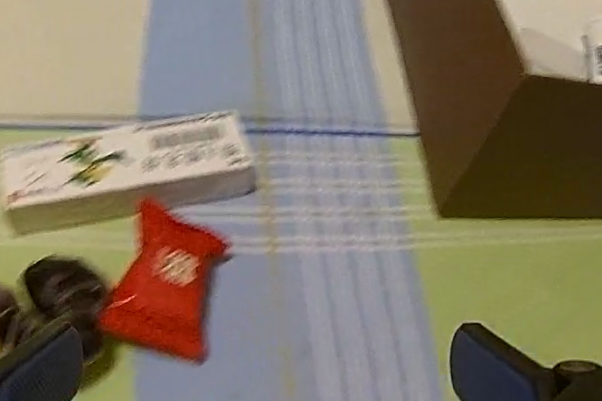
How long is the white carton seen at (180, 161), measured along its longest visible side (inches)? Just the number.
5.0
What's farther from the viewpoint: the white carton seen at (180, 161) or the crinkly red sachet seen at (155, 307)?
white carton
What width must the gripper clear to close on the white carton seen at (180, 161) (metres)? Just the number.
0.043
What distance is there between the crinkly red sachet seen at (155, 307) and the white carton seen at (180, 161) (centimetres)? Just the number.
7.9
